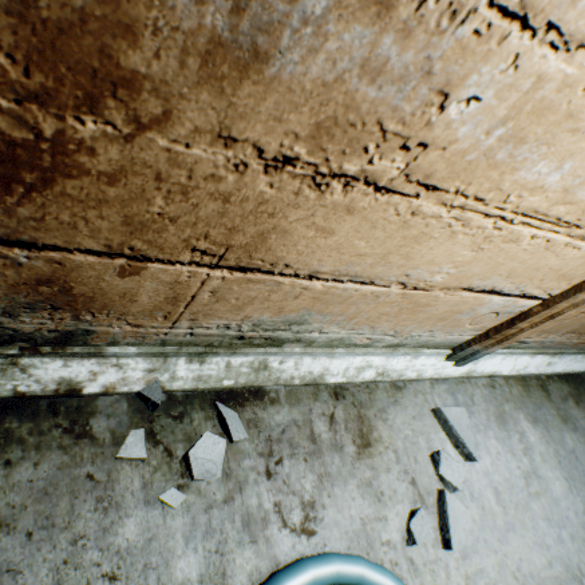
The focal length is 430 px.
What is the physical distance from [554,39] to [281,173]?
0.45 metres

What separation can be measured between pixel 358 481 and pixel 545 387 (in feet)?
5.58

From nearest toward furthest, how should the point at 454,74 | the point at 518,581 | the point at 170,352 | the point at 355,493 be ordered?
the point at 454,74, the point at 170,352, the point at 355,493, the point at 518,581

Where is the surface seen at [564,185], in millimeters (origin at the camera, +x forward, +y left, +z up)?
(1120, -624, 242)

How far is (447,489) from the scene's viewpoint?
6.15ft

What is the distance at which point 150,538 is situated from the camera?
1.14 metres

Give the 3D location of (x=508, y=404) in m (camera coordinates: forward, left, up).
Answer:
(2.47, -1.16, -0.63)

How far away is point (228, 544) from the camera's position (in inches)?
49.5

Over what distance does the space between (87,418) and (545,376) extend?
2726mm

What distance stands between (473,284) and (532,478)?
1.35m

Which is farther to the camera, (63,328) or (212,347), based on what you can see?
(212,347)

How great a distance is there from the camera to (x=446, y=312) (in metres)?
1.69

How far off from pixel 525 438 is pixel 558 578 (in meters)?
0.66

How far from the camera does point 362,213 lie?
3.24 ft

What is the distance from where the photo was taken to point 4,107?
551mm

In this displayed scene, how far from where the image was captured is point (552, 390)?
281cm

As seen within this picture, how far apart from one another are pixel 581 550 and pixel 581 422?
858 millimetres

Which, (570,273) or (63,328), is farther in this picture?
(570,273)

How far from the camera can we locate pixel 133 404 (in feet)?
4.35

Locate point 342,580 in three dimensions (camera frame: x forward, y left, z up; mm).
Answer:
(1304, -153, -910)

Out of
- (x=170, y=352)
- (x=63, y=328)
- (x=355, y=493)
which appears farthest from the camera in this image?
(x=355, y=493)

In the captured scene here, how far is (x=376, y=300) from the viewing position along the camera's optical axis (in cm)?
142

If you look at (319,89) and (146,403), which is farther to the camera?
(146,403)
